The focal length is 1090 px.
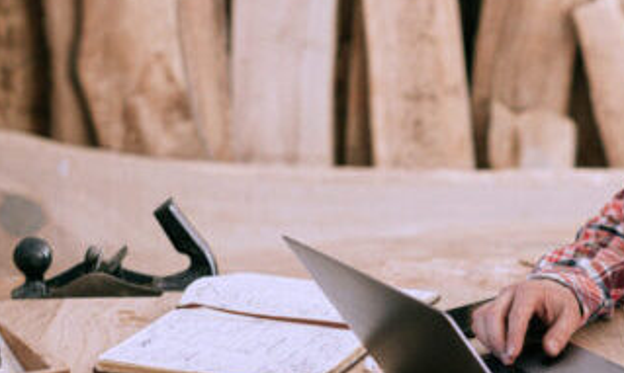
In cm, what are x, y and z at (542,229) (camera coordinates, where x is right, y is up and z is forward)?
(66, -12, 307)

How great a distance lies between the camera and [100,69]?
10.9ft

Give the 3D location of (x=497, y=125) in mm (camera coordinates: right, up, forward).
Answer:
(577, 189, 3355)

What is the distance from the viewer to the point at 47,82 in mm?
3548

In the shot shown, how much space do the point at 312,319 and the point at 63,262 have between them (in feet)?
5.07

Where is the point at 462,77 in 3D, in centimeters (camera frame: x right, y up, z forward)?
(46, 34, 332)

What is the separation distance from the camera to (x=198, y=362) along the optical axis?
156cm

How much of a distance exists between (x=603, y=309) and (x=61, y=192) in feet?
6.08

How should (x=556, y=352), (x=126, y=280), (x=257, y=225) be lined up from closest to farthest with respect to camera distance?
1. (x=556, y=352)
2. (x=126, y=280)
3. (x=257, y=225)

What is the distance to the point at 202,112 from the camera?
3331 millimetres

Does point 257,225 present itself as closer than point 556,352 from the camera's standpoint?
No

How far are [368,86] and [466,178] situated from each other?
44 cm

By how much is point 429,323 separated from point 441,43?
2.15 metres

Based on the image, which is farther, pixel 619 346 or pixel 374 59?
pixel 374 59

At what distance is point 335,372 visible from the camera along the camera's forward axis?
153 centimetres

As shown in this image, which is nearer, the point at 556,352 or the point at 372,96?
the point at 556,352

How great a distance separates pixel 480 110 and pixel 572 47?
35 cm

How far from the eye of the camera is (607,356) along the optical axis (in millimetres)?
1619

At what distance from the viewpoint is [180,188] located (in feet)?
10.5

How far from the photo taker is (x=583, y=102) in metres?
3.42

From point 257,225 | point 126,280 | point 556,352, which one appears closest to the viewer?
point 556,352

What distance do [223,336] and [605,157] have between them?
2035mm

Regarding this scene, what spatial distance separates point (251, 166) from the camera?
324 cm
